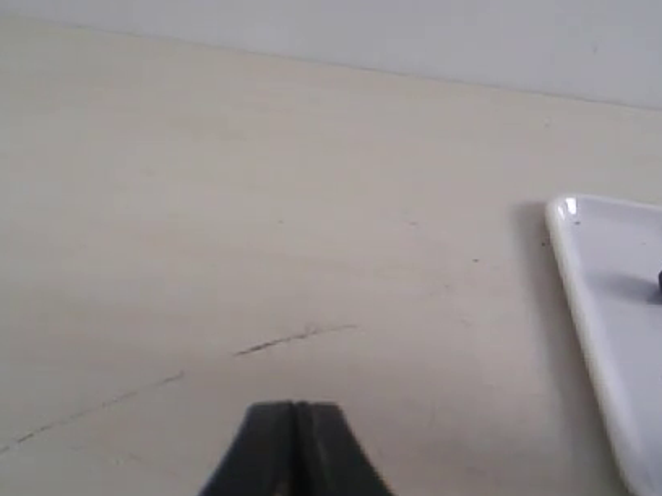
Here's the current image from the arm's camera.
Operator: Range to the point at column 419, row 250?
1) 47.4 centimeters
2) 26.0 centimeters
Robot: 1) 47.4 centimeters
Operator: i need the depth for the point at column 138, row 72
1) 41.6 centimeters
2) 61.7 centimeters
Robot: 2) 61.7 centimeters
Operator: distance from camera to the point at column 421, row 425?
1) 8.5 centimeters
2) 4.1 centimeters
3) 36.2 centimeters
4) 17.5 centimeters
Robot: 3) 36.2 centimeters
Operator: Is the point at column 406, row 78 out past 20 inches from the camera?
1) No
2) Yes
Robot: 2) Yes
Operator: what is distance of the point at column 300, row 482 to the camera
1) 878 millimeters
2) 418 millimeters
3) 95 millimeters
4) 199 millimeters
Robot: 3) 95 millimeters
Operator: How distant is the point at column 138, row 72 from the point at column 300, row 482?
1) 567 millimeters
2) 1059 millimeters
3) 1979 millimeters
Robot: 1) 567 millimeters
